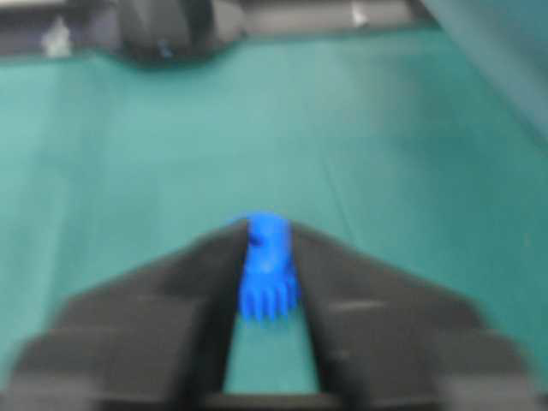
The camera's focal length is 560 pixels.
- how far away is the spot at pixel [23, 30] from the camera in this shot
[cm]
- Approximately 75.0cm.
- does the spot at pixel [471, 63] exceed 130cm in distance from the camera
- No.
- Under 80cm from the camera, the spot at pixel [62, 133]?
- Yes.
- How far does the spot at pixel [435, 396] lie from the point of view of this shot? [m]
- Its depth is about 0.081m.
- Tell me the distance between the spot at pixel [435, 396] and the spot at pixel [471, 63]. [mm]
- It's about 660mm.
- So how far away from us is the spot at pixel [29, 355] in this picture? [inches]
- 3.3in or so.
